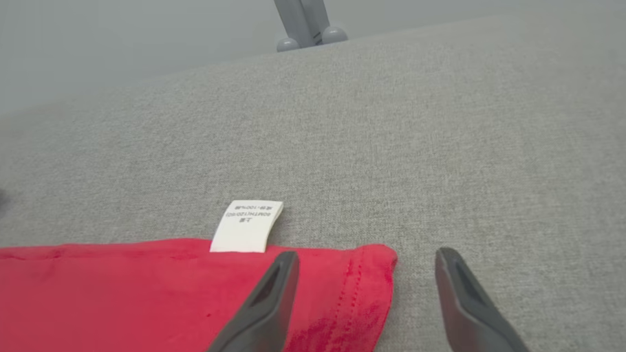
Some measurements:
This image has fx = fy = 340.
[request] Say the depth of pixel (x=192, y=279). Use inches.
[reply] Maybe 5.9 inches.
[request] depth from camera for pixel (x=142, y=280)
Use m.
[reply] It's roughly 0.158 metres from the lens.
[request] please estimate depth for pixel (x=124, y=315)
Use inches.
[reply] About 5.9 inches from the camera.
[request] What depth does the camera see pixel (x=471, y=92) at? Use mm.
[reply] Estimated at 193 millimetres.
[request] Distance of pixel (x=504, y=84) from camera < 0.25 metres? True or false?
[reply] True
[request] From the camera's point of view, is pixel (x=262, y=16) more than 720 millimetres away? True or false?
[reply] False
